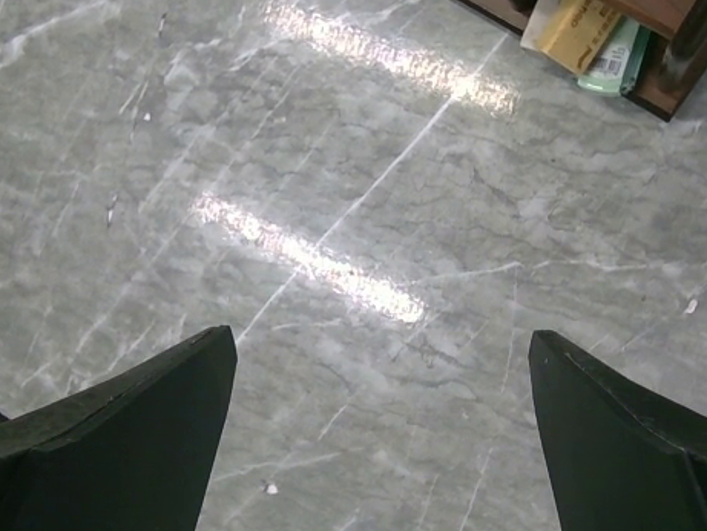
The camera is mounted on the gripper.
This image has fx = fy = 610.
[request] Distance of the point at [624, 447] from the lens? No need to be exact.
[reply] approx. 82 mm
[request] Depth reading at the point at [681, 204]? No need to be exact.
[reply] approx. 268 mm
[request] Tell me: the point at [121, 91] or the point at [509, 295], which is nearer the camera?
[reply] the point at [509, 295]
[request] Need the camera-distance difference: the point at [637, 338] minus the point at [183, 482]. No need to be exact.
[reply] approx. 164 mm
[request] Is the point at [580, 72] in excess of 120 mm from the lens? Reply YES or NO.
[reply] YES
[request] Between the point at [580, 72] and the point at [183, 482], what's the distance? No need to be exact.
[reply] approx. 218 mm
